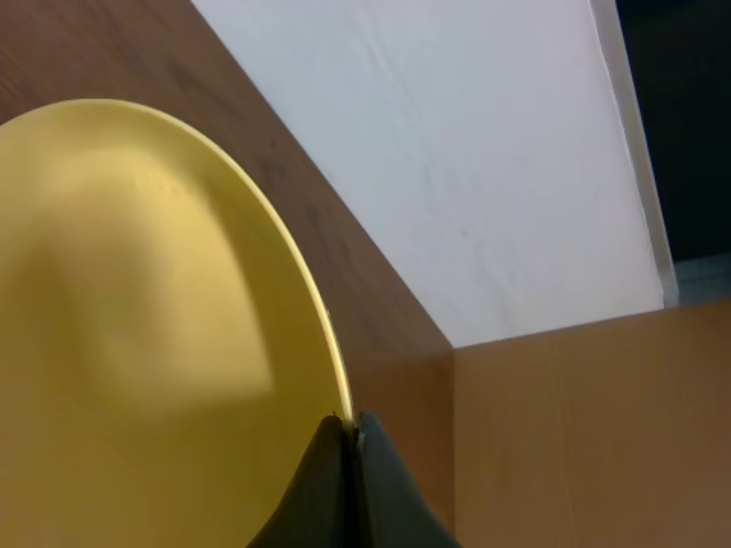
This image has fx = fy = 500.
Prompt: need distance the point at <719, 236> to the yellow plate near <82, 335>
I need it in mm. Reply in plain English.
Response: ~879 millimetres

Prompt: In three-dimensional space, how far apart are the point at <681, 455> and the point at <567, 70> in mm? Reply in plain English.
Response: About 516 millimetres apart.

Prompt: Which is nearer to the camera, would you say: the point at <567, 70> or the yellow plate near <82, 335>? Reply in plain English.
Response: It's the yellow plate near <82, 335>.

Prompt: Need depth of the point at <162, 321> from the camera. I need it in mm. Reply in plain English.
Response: It's about 138 millimetres away.

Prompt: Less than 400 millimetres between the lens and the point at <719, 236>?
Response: no

